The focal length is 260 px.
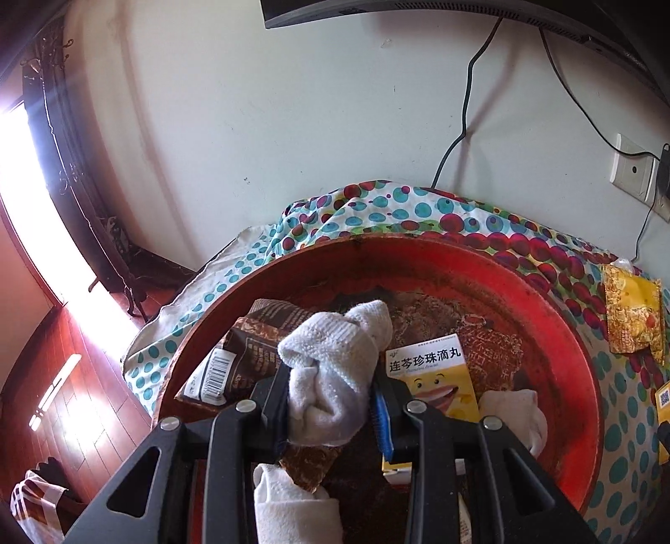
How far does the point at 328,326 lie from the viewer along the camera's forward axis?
10.0 cm

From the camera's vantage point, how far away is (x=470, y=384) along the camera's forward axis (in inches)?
4.68

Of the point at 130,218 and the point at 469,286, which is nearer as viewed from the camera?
the point at 469,286

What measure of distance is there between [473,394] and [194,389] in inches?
6.39

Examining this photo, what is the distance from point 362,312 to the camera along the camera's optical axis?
0.350ft

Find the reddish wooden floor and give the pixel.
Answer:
[70,418]

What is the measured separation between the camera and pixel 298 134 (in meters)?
0.425

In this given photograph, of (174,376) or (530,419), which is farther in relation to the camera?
(174,376)

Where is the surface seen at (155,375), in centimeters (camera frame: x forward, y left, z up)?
(36.7, 31.7, -15.7)

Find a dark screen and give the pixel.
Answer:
[462,5]

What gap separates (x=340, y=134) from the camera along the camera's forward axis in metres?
0.388

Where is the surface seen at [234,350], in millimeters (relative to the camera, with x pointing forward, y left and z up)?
(142, 57, -36)

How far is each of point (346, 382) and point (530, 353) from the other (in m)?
0.187

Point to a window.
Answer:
[16,176]

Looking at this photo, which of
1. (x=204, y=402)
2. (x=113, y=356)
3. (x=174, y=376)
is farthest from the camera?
(x=113, y=356)

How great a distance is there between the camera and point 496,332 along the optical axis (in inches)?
7.51

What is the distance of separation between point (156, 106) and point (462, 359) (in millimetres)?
970

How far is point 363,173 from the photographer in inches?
16.66

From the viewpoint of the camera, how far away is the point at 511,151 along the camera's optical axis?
0.864 feet

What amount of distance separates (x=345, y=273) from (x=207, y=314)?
0.448ft
